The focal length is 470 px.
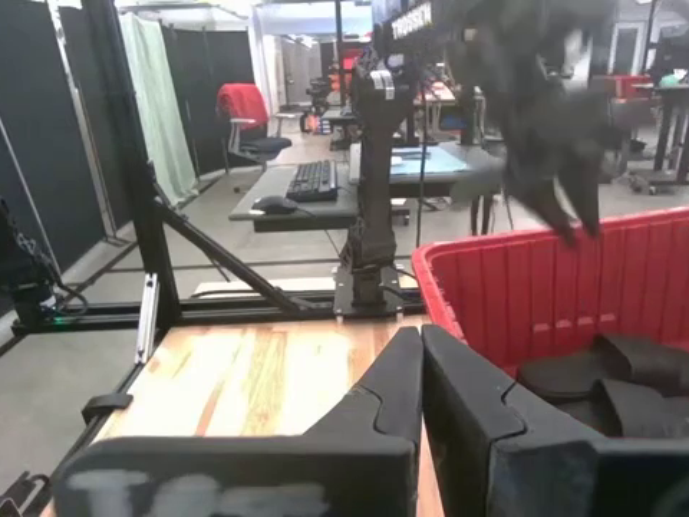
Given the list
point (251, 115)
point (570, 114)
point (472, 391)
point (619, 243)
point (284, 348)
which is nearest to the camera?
point (472, 391)

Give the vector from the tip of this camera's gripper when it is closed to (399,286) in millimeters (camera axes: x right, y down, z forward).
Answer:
(87, 33, 765)

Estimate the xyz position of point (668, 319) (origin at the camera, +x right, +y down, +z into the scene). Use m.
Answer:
(0.457, 0.086, 0.625)

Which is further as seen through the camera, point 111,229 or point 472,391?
point 111,229

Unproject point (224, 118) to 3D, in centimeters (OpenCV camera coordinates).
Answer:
(-113.3, -133.2, 454.9)

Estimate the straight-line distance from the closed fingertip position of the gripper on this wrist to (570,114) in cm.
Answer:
35.8

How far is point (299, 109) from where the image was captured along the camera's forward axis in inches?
178.73

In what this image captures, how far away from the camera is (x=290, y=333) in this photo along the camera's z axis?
2.675 feet

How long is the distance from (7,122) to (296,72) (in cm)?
235.4

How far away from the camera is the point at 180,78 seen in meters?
4.57

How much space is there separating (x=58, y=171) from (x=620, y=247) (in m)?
3.69

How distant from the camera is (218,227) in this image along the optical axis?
12.694 ft

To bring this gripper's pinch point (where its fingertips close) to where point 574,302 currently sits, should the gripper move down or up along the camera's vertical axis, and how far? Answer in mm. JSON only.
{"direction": "down", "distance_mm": 40}

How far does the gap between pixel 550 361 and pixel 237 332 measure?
0.52 meters

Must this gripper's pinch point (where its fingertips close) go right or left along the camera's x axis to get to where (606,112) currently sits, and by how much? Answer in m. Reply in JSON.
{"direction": "right", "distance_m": 0.207}

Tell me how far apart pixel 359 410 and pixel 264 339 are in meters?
0.76

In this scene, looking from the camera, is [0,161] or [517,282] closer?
[517,282]

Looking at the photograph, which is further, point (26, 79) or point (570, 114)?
point (26, 79)

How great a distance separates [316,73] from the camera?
4.40 m

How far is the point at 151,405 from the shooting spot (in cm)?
66.5

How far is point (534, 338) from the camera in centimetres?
63.6

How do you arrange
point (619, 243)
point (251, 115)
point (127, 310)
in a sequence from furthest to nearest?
point (251, 115) → point (127, 310) → point (619, 243)

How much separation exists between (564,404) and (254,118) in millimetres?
4375

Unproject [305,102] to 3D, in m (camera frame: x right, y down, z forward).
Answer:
(-0.368, -1.483, 4.502)

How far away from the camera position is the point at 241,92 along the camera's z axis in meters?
4.45

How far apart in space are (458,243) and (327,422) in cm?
55.3

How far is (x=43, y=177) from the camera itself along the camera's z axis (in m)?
3.23
